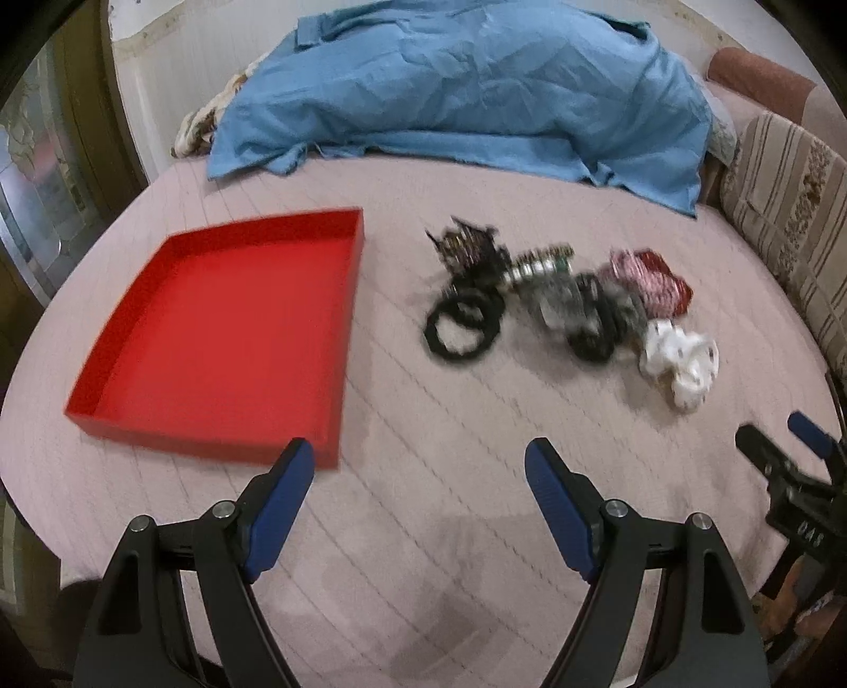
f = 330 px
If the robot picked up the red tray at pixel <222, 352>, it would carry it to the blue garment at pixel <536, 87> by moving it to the right in the frame.
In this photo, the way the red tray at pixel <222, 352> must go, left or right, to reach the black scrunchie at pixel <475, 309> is right.
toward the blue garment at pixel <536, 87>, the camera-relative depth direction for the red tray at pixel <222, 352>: farther
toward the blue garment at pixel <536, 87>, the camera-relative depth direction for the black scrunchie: farther
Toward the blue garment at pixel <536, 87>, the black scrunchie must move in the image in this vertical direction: up.
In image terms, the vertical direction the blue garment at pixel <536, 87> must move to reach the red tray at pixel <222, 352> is down.
